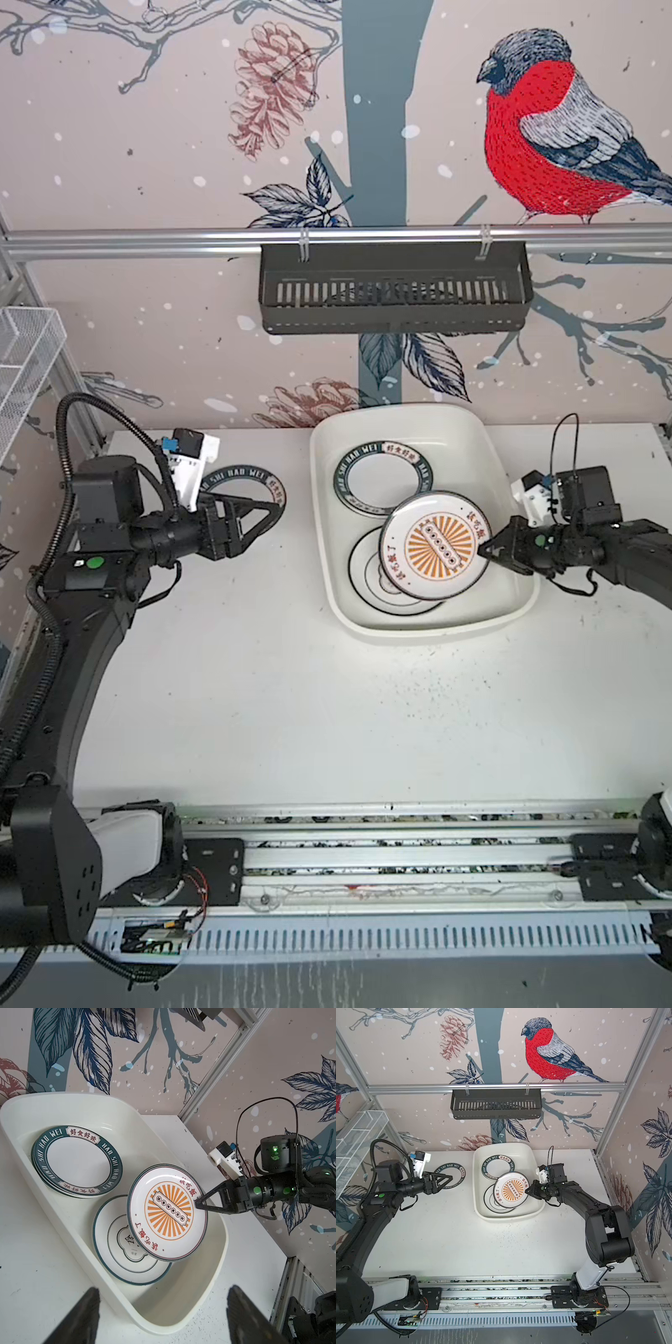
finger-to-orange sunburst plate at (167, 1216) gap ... 32.2 centimetres
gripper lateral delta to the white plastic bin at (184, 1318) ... Right 3.4 centimetres
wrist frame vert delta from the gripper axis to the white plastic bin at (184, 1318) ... Down 21.3 centimetres
